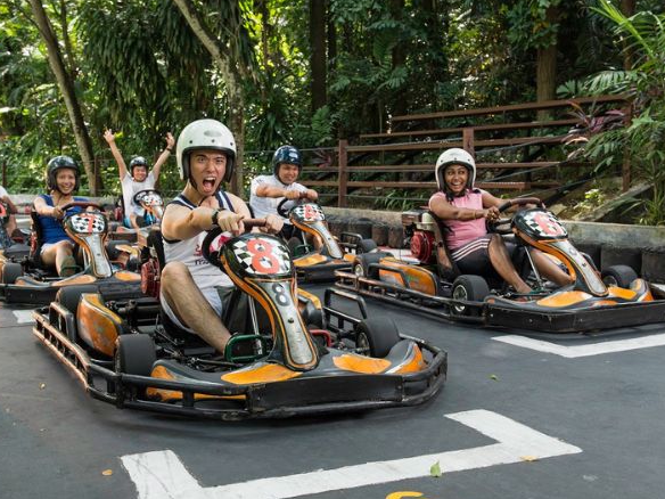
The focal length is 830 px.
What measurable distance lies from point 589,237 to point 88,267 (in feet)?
16.9

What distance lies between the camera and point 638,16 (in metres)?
8.55

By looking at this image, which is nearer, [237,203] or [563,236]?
[237,203]

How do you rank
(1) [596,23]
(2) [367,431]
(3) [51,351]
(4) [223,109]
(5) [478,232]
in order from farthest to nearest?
1. (4) [223,109]
2. (1) [596,23]
3. (5) [478,232]
4. (3) [51,351]
5. (2) [367,431]

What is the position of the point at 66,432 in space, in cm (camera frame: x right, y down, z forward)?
(-115, 79, 352)

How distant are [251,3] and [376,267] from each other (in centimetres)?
999

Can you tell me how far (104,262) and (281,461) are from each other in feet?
13.6

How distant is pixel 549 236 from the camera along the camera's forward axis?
18.9 feet

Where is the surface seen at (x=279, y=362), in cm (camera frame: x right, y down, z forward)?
(-23, 50, 362)

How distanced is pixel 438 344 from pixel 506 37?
38.2ft

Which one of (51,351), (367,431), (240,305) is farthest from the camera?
(51,351)

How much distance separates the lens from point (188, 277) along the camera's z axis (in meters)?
4.19

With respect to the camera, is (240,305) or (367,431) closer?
(367,431)

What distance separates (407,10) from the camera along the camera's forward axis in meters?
16.1

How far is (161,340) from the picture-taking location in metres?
4.43

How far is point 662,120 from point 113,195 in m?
15.0

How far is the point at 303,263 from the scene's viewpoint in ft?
27.1

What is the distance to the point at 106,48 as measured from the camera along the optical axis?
16.5m

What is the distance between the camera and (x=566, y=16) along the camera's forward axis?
13.3 metres

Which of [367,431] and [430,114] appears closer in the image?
[367,431]

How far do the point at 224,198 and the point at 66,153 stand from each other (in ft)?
64.3

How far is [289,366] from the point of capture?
357 cm

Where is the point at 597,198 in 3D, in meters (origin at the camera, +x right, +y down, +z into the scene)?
(3.42, -0.66, 10.88)
